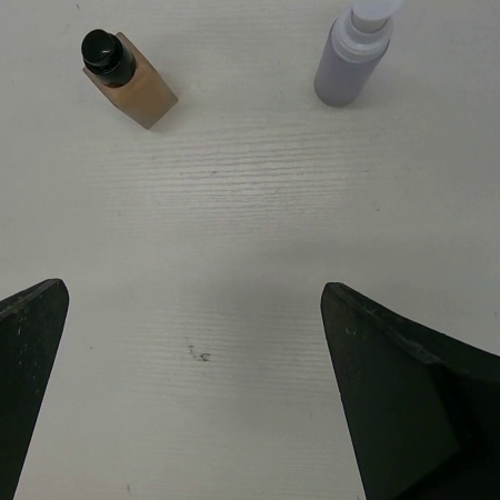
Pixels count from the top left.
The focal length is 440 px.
> If this image were projected onto a see-through screen, is the white bottle at <359, 38> on the right or left for viewers on the projector's side?
(A) left (B) right
(B)
> If an object sitting exactly at the photo's centre swapped places with the white bottle at <359, 38>, which way would that object move, left or right?
(A) right (B) left
(A)
> Which direction, left or right, do you sweep the tan bottle at <121, 72> to get it closer to the gripper, as the camera sees it?
(A) right (B) left
(A)
